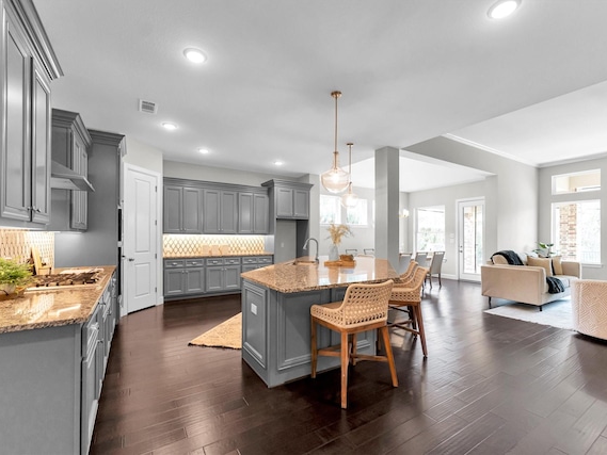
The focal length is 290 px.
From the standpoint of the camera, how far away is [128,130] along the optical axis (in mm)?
4366

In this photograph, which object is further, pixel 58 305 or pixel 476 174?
pixel 476 174

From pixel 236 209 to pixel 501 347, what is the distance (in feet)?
17.4

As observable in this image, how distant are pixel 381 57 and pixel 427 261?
5399 mm

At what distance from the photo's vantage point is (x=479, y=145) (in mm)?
6059

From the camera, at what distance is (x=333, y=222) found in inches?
344

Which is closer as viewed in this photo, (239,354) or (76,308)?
(76,308)

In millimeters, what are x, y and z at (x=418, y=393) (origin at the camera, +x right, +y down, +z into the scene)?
(939, 1353, 2352)

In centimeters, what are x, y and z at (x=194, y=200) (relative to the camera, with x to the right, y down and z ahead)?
(-223, -55, 607)

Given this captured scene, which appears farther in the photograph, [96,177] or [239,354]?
[96,177]

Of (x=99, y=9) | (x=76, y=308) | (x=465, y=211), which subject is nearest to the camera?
(x=76, y=308)

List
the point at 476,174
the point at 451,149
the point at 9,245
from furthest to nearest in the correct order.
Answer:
the point at 476,174 > the point at 451,149 > the point at 9,245

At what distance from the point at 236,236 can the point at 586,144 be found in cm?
765

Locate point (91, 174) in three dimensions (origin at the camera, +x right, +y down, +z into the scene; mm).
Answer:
(-2755, -692, 3868)

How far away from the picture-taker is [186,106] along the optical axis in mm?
3532

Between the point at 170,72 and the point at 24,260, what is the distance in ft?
7.14

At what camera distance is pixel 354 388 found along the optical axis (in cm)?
245

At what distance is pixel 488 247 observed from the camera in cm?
683

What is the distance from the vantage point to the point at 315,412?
212cm

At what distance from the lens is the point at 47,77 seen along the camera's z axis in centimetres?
210

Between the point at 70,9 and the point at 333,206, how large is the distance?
7.30 meters

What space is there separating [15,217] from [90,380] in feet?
3.32

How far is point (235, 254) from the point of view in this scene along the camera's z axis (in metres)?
6.68
